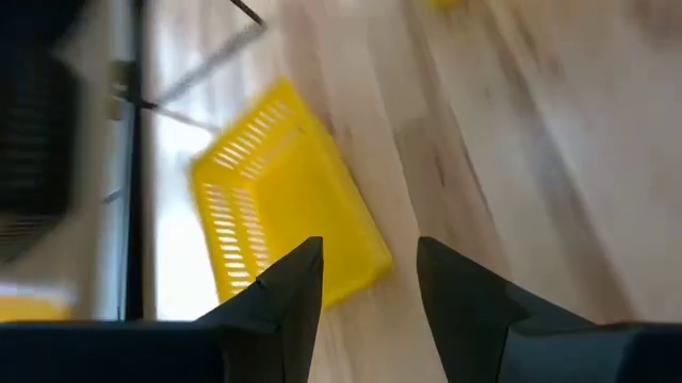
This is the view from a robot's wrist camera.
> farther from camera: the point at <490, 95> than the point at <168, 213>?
No.
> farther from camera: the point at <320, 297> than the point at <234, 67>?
No.
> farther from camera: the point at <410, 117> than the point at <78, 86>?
Yes.
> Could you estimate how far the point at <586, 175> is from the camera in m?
0.187 m.
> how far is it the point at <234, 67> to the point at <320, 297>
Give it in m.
0.362 m.
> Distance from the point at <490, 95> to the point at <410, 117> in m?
0.056 m.
